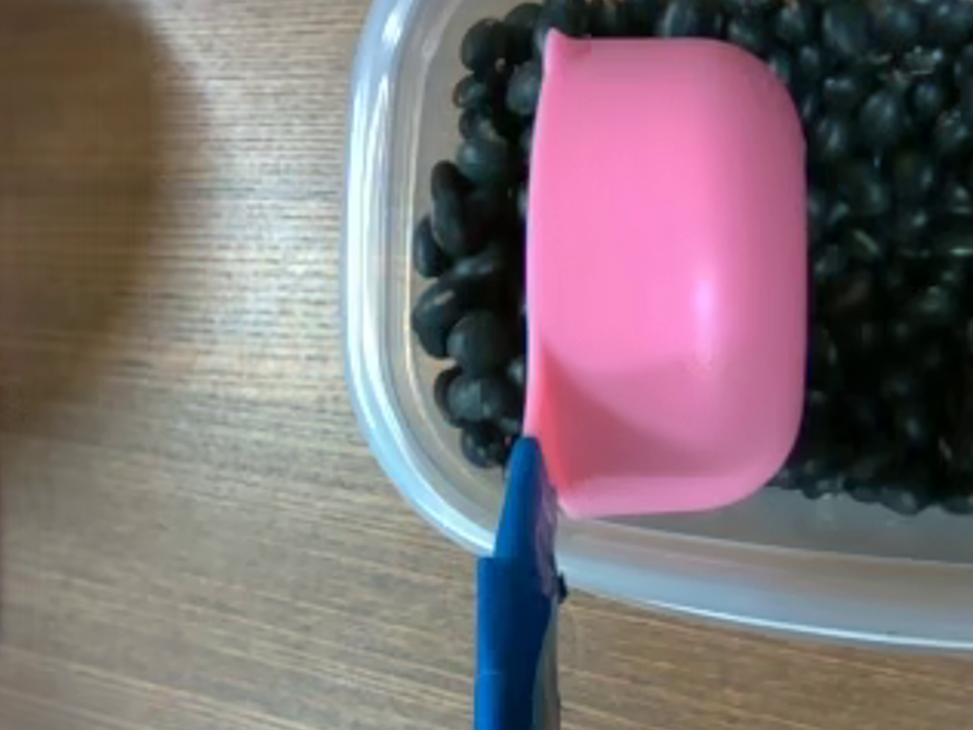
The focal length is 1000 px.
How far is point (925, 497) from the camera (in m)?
0.172
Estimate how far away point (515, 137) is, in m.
0.169
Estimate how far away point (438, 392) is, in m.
0.168
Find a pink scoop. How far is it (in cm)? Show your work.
Position in the image: (669, 220)
Edges: (528, 275), (805, 275)
Size in pixels = 805 - 528 = 277 px
Actual size ~ 3.7 cm
Distance = focal length * actual size / size in pixels = 1000 * 3.7 / 277 = 13.4 cm
